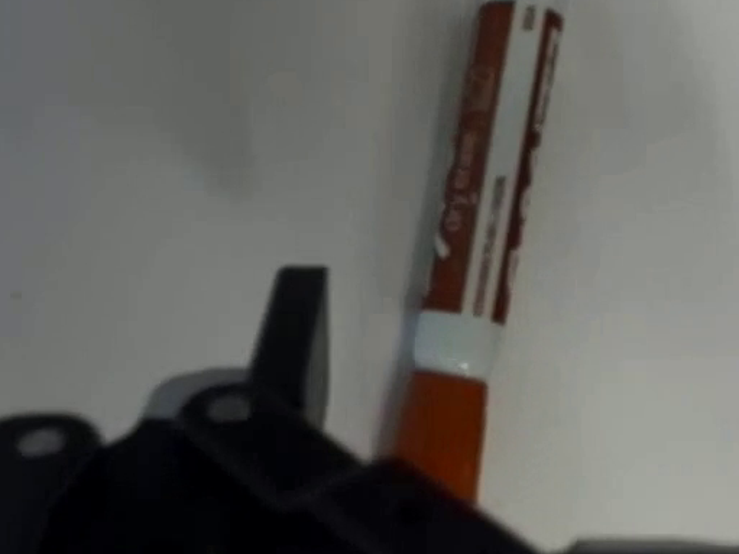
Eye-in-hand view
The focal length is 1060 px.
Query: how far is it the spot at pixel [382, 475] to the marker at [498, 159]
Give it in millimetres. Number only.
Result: 118
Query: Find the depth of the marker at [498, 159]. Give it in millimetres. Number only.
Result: 207
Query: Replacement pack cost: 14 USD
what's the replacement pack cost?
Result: 14 USD
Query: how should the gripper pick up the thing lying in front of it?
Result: Close the jaws across the narrow width of the marker's barrel, and don't pull on the cap.
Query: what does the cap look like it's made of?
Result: It looks like plastic.
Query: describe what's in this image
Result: A reddish-brown dry erase marker with an orange-red cap lies on a plain pale surface, with parts of a black gripper at the lower left.
